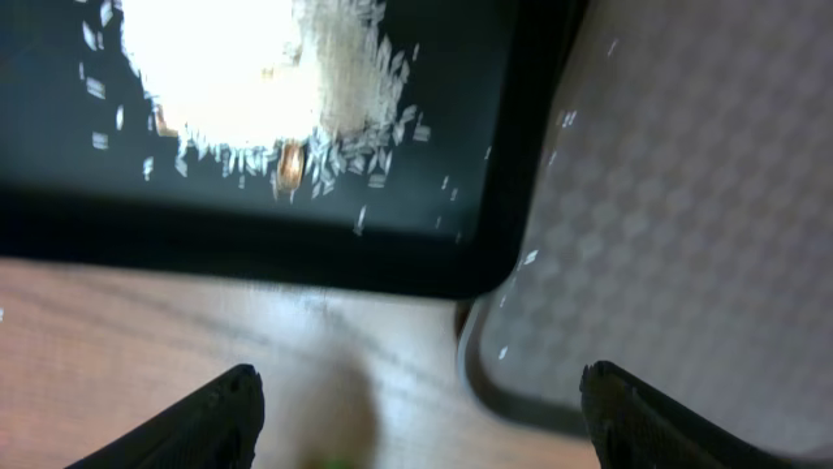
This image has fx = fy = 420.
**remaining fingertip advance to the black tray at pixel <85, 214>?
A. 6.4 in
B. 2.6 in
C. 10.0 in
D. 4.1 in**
D. 4.1 in

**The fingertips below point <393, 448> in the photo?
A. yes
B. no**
B. no

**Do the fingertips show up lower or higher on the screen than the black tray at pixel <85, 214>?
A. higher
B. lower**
B. lower

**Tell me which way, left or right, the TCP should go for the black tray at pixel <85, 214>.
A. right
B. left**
B. left

